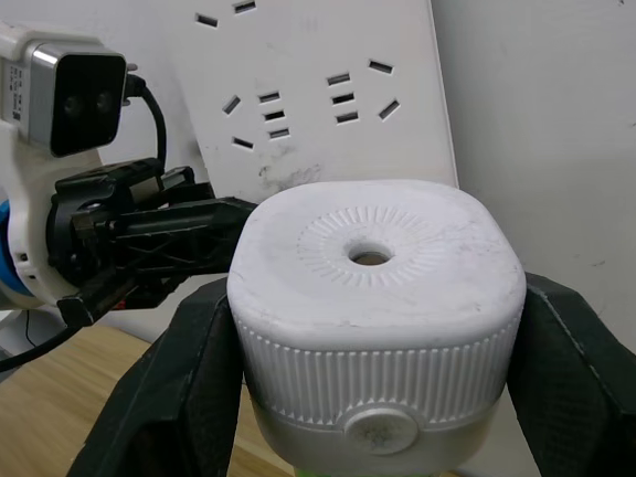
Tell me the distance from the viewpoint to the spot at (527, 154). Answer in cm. Around 21 cm.
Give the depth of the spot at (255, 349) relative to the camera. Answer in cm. Around 8 cm.
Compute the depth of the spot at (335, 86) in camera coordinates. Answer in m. Around 0.15 m.
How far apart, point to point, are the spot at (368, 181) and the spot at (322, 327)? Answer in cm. Around 6 cm.
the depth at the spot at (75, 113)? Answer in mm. Around 173 mm.
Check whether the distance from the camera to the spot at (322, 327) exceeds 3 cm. Yep.
